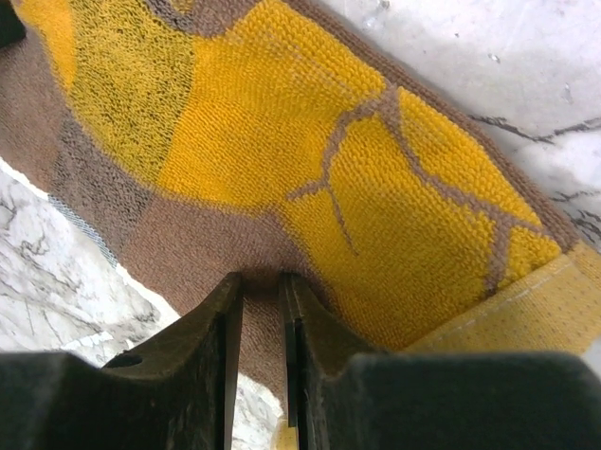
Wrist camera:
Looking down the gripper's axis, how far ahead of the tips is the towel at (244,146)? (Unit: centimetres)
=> Something like 2.2 cm.
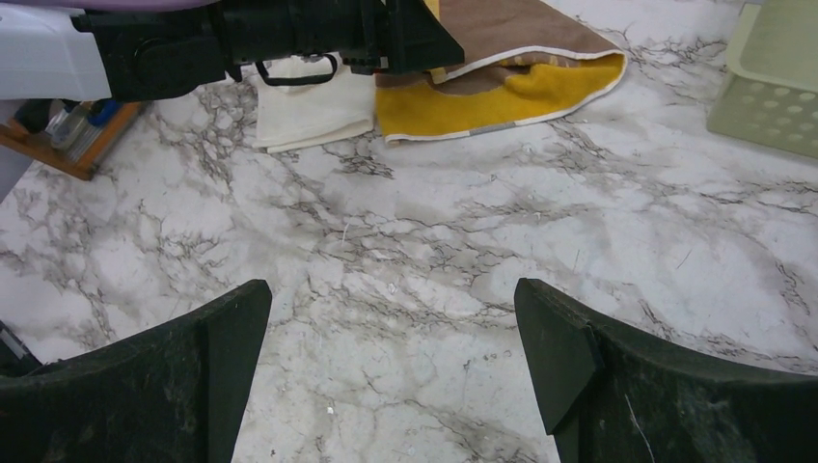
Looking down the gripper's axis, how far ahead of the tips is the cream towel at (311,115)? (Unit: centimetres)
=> Something like 33.8 cm.
